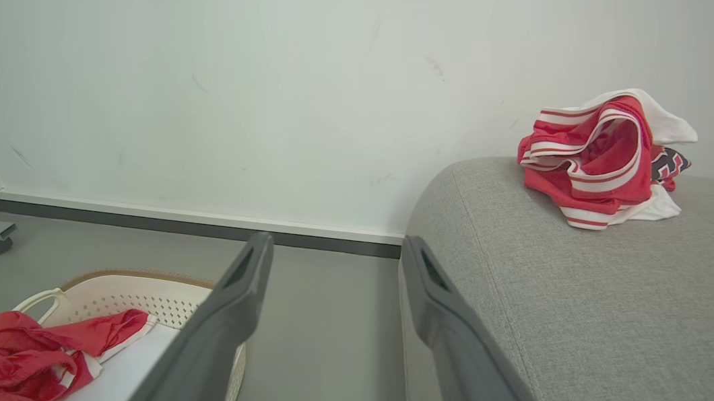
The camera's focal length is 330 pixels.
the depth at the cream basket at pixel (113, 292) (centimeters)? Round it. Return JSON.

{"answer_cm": 49}

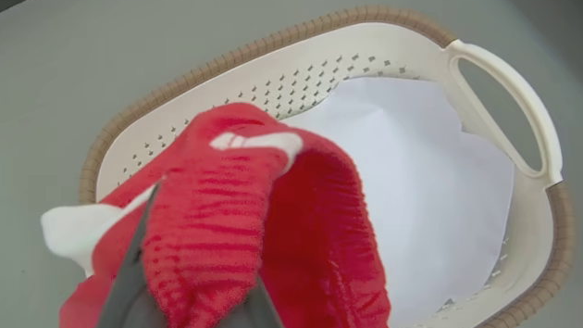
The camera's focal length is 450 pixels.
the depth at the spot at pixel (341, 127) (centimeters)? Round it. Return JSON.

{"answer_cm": 44}

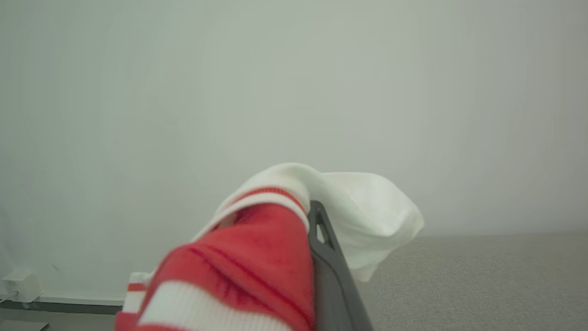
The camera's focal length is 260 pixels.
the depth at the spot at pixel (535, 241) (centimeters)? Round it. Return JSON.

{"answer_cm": 41}

